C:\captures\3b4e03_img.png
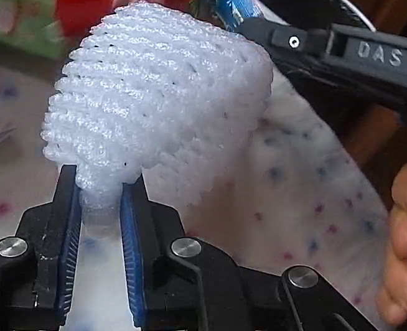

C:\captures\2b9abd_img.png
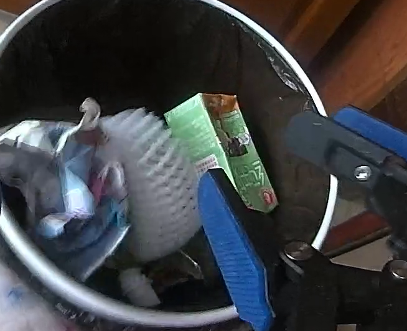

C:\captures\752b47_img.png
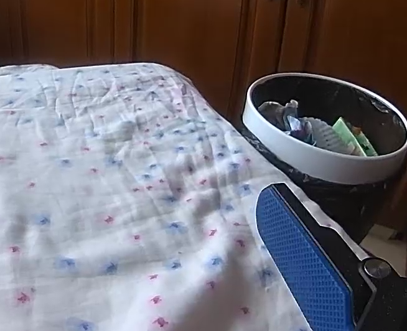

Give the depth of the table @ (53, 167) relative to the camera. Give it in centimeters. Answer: 31.2
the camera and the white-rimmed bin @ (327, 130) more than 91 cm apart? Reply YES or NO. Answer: NO
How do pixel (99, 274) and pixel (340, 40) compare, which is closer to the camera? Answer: pixel (99, 274)
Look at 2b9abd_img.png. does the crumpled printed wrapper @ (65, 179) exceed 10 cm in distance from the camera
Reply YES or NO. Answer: YES
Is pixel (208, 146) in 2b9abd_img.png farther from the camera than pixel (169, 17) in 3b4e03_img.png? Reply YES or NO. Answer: YES
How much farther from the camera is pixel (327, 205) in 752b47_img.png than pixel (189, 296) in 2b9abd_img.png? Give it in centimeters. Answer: 13.1
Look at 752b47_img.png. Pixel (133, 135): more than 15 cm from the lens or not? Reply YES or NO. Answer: YES
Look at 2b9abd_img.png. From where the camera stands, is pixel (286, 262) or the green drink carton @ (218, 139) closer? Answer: pixel (286, 262)
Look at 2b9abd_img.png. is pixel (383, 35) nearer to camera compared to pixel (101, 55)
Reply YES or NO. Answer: NO
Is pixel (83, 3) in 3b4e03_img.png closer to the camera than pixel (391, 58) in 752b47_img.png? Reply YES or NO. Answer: YES
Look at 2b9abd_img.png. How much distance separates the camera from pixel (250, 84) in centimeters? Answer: 26.2
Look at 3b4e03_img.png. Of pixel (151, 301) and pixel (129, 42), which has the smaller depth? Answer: pixel (151, 301)
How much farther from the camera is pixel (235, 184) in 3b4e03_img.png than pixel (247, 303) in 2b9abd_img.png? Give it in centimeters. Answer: 12.6
